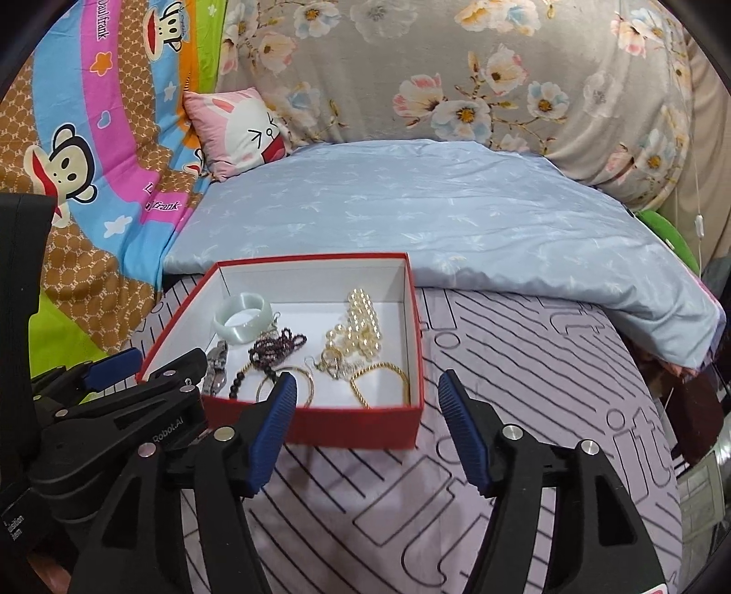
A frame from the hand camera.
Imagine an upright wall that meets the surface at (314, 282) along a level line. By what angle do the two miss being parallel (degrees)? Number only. 4
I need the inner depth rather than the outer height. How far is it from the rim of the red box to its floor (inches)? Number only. 2.5
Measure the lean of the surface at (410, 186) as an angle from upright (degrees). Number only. 89
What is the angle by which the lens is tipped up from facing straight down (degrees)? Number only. 51
